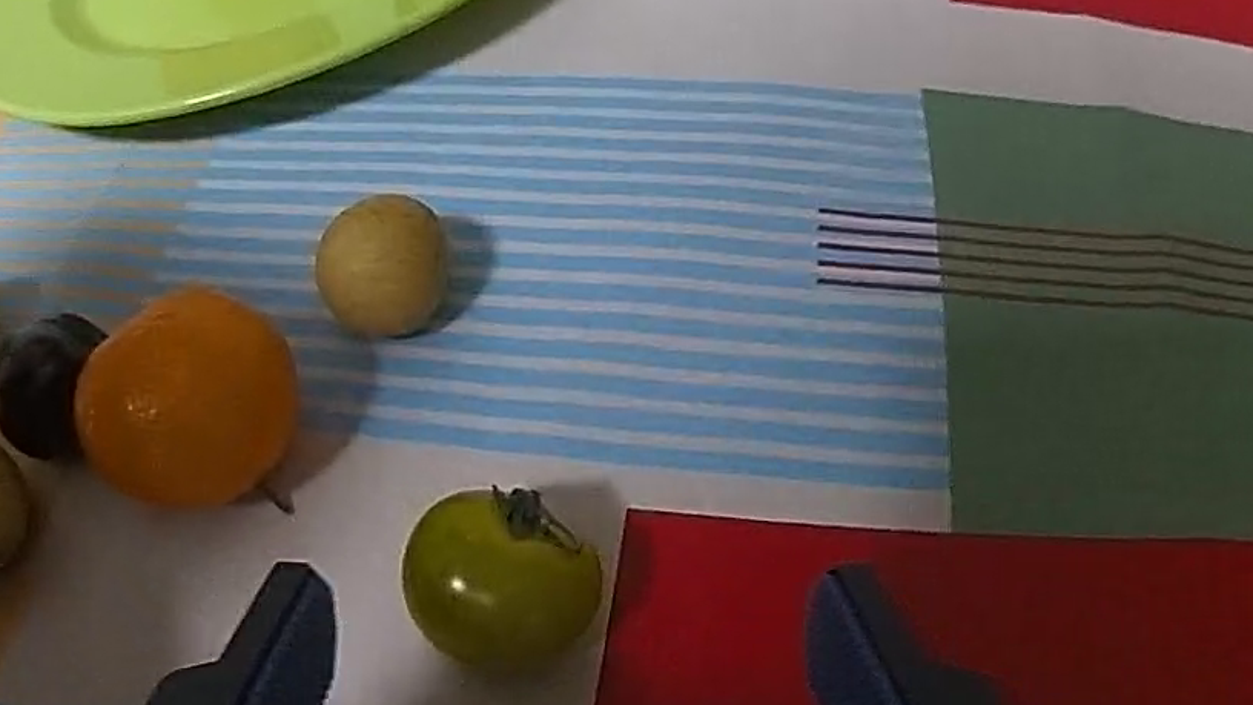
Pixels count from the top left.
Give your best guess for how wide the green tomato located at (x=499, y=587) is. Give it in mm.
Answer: 28 mm
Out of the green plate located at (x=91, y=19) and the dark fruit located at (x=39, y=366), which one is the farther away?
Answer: The green plate
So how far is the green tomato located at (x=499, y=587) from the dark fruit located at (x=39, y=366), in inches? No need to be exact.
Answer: 4 in
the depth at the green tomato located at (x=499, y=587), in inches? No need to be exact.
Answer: 5 in
